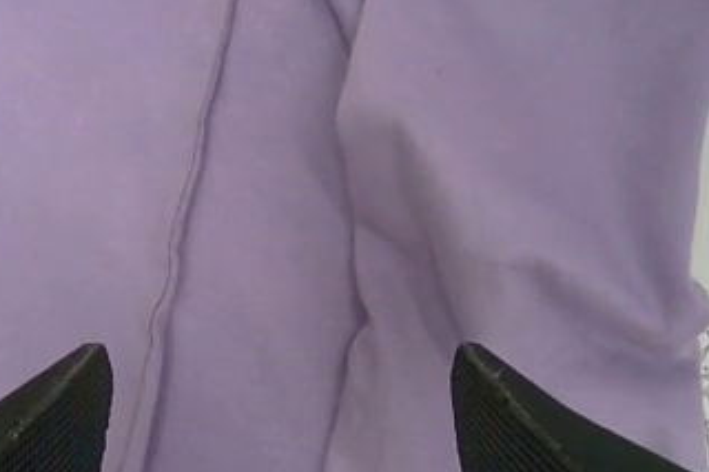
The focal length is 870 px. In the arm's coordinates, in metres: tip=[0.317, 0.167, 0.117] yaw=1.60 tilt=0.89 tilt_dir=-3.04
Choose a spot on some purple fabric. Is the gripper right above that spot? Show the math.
Purple fabric: pixel (317, 21)
Spot straight below the gripper: (316, 323)
Offset right in the picture ≈ 0.001 m
Offset up in the picture ≈ 0.087 m
Picture right, in the arm's axes = (cos(yaw), sin(yaw)) = (cos(1.60), sin(1.60)) = (-0.029, 1.000)
Picture up, in the arm's axes = (-sin(yaw), cos(yaw)) = (-1.000, -0.029)
Move = offset right × picture right + offset up × picture up = 0.001 × (-0.029, 1.000) + 0.087 × (-1.000, -0.029) = (-0.087, -0.002) m
Goal = tip + move = (0.317, 0.167) + (-0.087, -0.002) = (0.230, 0.165) m
Distance to move = √((-0.087)² + (-0.002)²) = 0.087 m
Lined up (within 0.02 m)? 0.087 ≥ 0.02, so no
